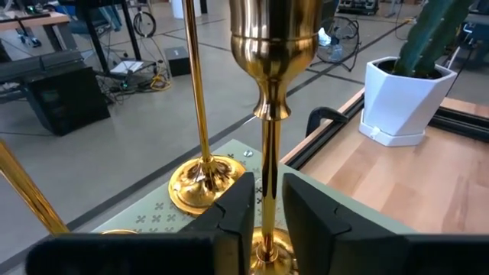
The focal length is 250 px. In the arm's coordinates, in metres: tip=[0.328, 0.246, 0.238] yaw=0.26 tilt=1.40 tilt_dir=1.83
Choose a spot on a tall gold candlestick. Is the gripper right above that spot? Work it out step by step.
Tall gold candlestick: pixel (12, 171)
Where the gripper would land: (268, 246)
Offset right in the image ≈ -0.096 m
Offset up in the image ≈ -0.013 m (measured parallel to the ground, though from here the point appears above the landing spot)
Image right, in the arm's axes = (cos(yaw), sin(yaw)) = (cos(0.26), sin(0.26)) = (0.966, 0.257)
Image up, in the arm's axes = (-sin(yaw), cos(yaw)) = (-0.257, 0.966)
Move = offset right · image right + offset up · image up = -0.096 · (0.966, 0.257) + (-0.013) · (-0.257, 0.966) = (-0.089, -0.037) m
Target = tip + move = (0.328, 0.246) + (-0.089, -0.037) = (0.239, 0.209) m
Distance to move = √((-0.089)² + (-0.037)²) = 0.096 m
Lined up (within 0.02 m)? 0.096 ≥ 0.02, so no
